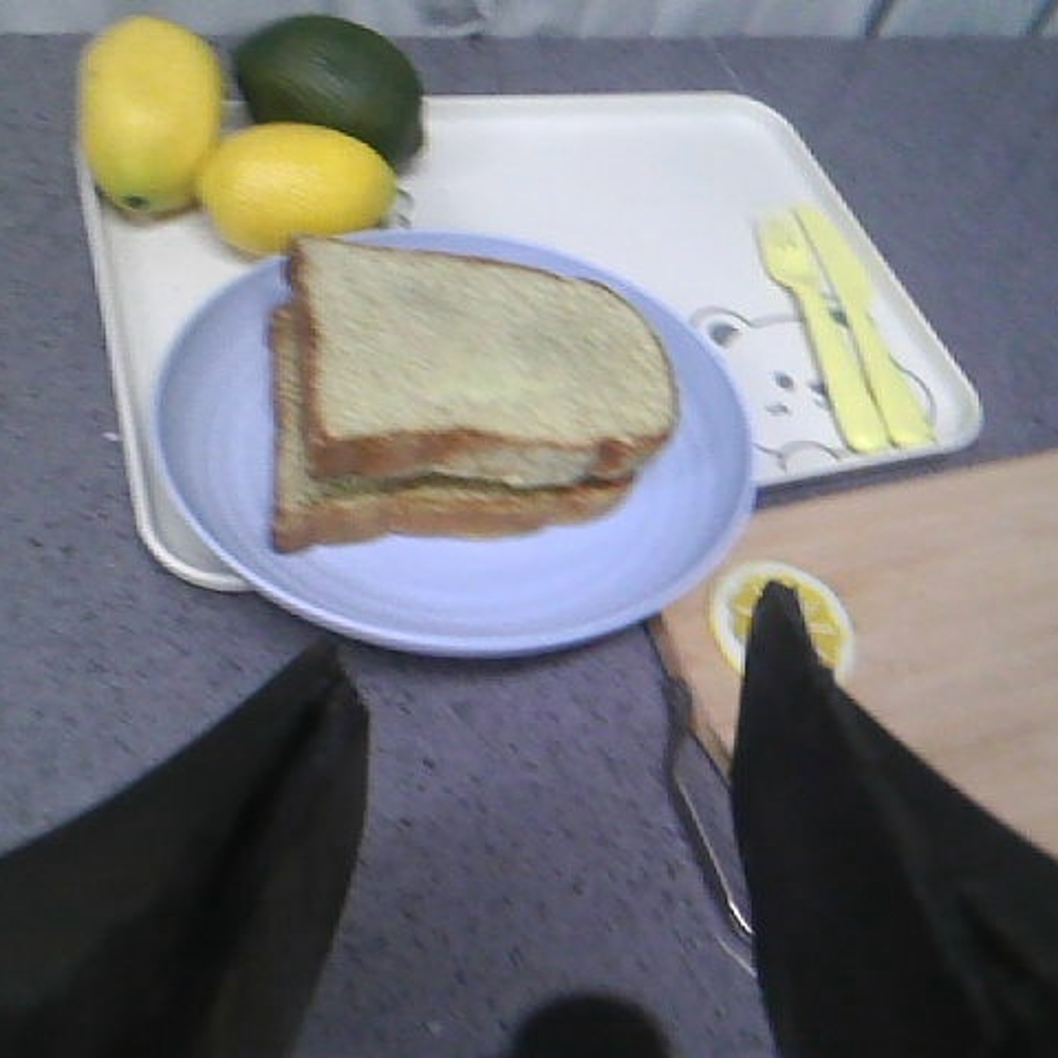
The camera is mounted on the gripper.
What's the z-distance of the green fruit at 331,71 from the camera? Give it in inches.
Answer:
18.4
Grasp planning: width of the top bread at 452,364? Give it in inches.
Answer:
5.5
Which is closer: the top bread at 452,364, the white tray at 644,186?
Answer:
top bread
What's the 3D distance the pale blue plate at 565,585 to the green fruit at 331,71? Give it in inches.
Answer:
9.8
